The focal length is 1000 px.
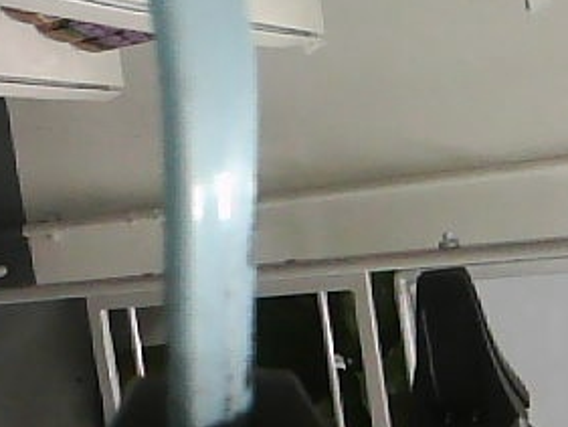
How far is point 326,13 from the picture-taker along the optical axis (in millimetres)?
1481

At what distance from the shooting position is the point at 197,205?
0.303ft

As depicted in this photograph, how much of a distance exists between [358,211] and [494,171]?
8.09 inches

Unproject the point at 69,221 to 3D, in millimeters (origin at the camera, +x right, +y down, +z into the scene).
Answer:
(-361, 13, 1655)

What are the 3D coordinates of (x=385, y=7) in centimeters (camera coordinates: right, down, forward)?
(14.7, -30.1, 145.7)

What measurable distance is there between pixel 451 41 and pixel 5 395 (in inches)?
38.26

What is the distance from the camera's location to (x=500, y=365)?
18.33 inches

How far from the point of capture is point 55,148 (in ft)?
5.37

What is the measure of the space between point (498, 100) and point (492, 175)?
0.351ft

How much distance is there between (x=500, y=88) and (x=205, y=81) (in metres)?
1.39

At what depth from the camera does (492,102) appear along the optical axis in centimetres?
144.0

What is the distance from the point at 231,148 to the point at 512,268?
110.7 centimetres

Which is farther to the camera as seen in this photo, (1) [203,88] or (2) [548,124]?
(2) [548,124]

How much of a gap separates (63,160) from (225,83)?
158.7cm

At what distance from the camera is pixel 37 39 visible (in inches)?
47.34

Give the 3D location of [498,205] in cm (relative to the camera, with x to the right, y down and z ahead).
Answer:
(30.6, -1.2, 145.7)

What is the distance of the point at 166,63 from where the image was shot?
91 mm

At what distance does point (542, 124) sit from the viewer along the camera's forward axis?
142.7 cm

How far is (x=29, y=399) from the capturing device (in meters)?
1.80
